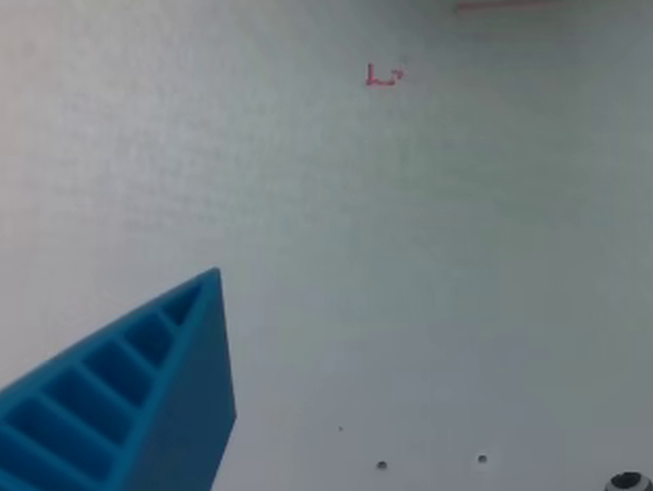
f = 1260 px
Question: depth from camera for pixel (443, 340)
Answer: Roughly 356 mm

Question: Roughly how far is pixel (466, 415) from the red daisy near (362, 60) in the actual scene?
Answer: Not in this picture

